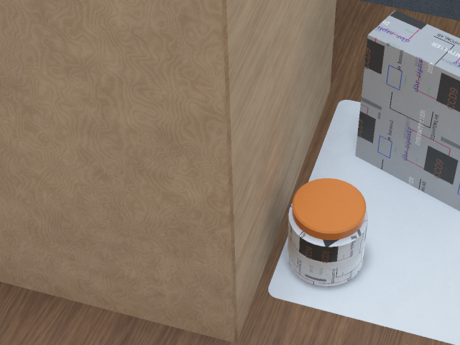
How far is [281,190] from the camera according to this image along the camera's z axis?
1.104 metres

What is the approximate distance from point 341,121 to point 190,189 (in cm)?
44.8

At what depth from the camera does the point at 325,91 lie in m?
1.276

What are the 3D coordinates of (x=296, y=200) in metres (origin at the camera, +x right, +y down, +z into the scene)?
(0.073, 0.031, 1.043)

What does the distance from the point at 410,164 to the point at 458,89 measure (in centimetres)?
15.2

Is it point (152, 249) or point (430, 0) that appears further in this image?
point (430, 0)

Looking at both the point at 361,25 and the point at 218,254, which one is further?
the point at 361,25

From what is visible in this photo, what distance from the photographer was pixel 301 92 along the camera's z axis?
1.094m

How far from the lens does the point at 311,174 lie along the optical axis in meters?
1.203

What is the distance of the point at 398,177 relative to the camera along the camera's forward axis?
1.191 metres

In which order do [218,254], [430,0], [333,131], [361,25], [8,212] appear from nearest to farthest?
[218,254] < [8,212] < [333,131] < [361,25] < [430,0]

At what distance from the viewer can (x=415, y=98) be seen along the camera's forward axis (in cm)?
108.8

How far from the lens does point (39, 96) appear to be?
0.841 meters

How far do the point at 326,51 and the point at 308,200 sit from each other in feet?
0.829

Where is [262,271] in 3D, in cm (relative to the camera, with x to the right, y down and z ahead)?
(3.8, 11.5, 109.7)

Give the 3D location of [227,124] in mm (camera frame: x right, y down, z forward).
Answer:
(-2, -40, 798)

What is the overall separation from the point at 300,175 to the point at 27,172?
0.398 meters

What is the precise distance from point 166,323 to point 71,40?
0.394 metres

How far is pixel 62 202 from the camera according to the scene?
37.27 inches

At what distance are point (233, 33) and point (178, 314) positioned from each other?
393 mm

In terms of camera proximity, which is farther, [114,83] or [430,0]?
[430,0]

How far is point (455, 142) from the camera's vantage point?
1088 millimetres

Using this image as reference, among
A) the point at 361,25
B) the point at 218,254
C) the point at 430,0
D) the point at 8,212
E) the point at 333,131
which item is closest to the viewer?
the point at 218,254
